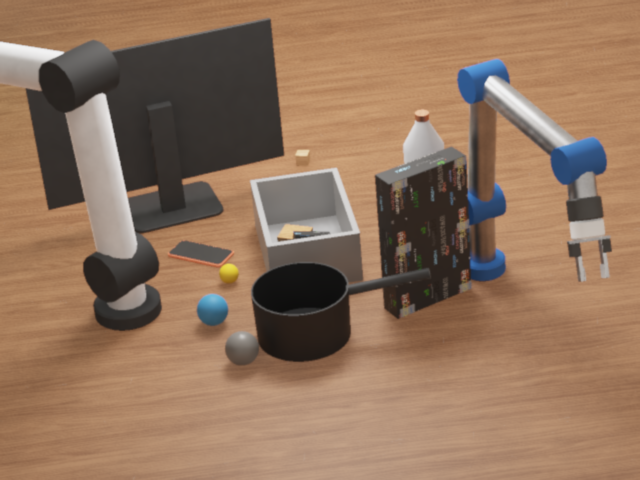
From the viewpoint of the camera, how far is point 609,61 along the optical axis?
4.43m

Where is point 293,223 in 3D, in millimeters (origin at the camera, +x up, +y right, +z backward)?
(38, -61, -3821)

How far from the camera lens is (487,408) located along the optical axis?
3170 mm

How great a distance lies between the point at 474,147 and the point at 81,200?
0.98 m

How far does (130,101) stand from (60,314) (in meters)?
0.53

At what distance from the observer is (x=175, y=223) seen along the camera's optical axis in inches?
151.75

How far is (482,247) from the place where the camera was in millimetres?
3529

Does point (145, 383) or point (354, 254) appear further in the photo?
point (354, 254)

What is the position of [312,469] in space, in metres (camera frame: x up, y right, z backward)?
(-0.422, -0.014, -3.054)

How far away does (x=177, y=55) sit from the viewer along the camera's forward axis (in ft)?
12.29

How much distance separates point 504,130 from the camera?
13.577 feet

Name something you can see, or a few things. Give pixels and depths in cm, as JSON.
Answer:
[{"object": "monitor", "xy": [175, 122], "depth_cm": 382.3}, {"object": "phone", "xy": [201, 253], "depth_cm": 372.8}]

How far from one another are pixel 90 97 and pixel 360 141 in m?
1.04

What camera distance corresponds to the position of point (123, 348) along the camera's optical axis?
3.44 m

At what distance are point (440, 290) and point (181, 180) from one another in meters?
0.73

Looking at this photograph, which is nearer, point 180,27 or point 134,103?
point 134,103

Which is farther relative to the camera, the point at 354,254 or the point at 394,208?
the point at 354,254

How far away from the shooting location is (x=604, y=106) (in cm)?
420.7
